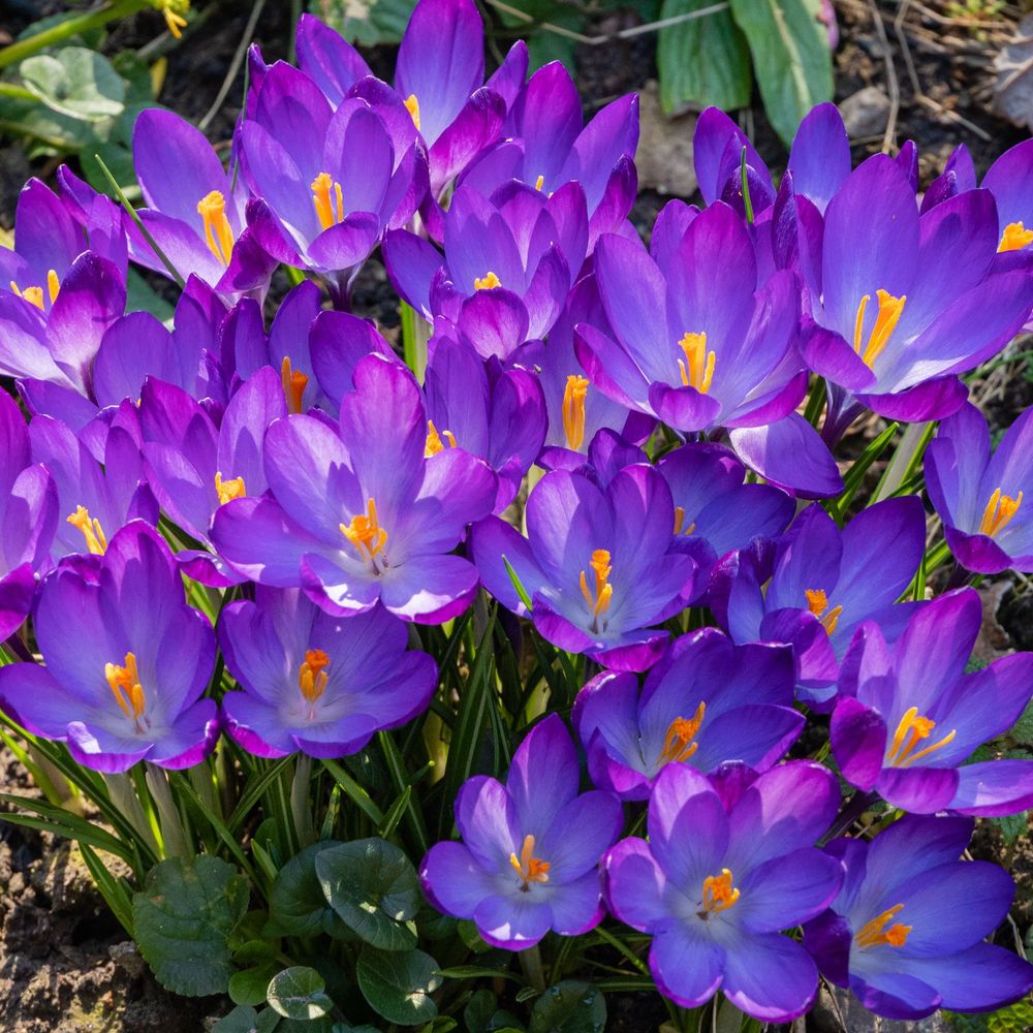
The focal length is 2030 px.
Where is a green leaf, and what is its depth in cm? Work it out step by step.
Position in the image: (190, 922)
Opposite edges: (185, 996), (195, 857)
Size in the image = √((195 − 185)² + (996 − 857)²) = 139 px
Actual size ≈ 3.3 cm
Depth = focal length × actual size / size in the image = 2030 × 3.3 / 139 = 48.2 cm
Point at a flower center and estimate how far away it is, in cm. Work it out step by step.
Position in the image: (128, 691)
Opposite edges: (117, 664), (142, 731)
Size in the image = √((142 − 117)² + (731 − 664)²) = 72 px
Actual size ≈ 1.6 cm
Depth = focal length × actual size / size in the image = 2030 × 1.6 / 72 = 45.1 cm
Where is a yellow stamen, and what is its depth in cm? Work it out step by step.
Position in the image: (880, 324)
Opposite edges: (862, 360), (891, 294)
Size in the image = √((891 − 862)² + (360 − 294)²) = 72 px
Actual size ≈ 1.7 cm
Depth = focal length × actual size / size in the image = 2030 × 1.7 / 72 = 47.9 cm
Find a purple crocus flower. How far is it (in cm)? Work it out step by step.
Position in the image: (363, 506)
Opposite edges: (212, 525), (497, 490)
Size in the image = √((497 − 212)² + (525 − 490)²) = 287 px
Actual size ≈ 6.5 cm
Depth = focal length × actual size / size in the image = 2030 × 6.5 / 287 = 46.0 cm
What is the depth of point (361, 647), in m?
0.472
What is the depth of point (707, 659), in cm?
45.8
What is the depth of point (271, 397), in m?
0.465
